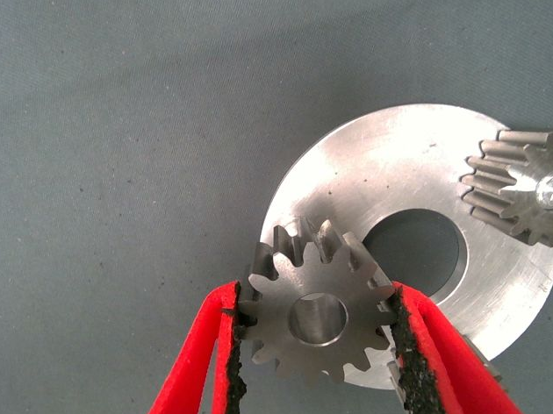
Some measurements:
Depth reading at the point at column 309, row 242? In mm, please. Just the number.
86
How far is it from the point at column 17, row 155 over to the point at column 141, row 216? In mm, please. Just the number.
59
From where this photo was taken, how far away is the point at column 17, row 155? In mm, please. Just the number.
150
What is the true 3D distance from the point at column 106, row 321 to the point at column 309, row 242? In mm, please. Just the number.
134
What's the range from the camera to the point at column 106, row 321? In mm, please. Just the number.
170
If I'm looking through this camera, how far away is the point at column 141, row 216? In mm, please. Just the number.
157
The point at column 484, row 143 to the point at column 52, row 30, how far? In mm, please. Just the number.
182
